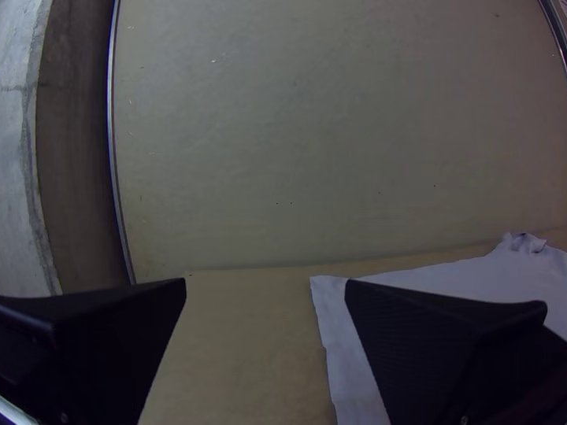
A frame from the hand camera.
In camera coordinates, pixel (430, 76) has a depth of 0.51m.
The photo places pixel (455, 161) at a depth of 0.54m.
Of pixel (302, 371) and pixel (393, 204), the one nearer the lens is pixel (302, 371).
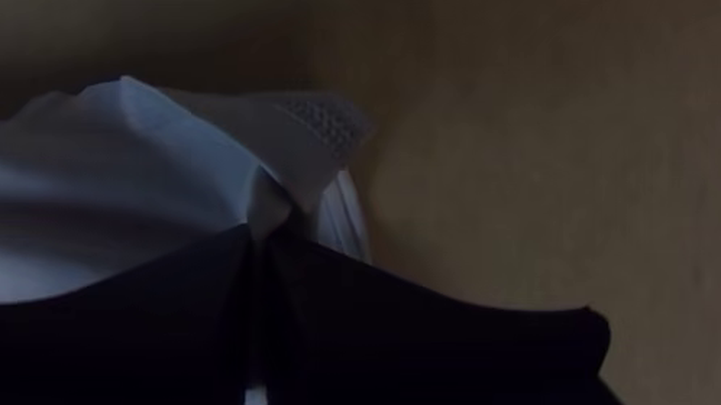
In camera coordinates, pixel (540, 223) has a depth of 0.20m.
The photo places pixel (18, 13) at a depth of 0.19m.
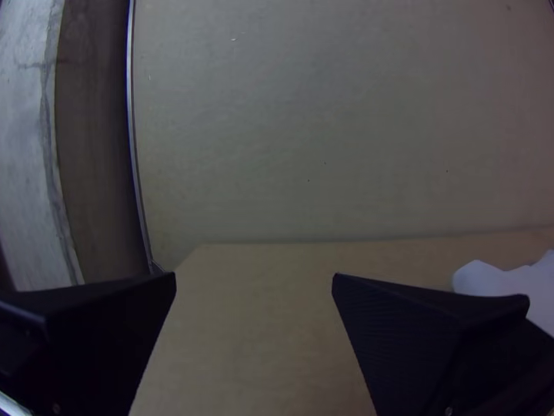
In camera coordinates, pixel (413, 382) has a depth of 0.05m.
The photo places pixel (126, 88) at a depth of 0.54m.
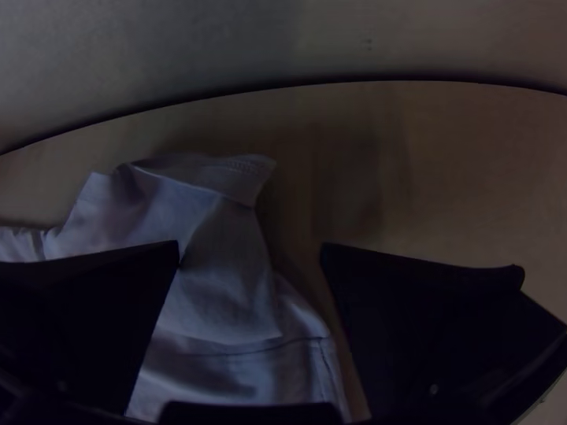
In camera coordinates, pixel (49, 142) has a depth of 0.18m.
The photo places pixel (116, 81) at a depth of 0.14m.
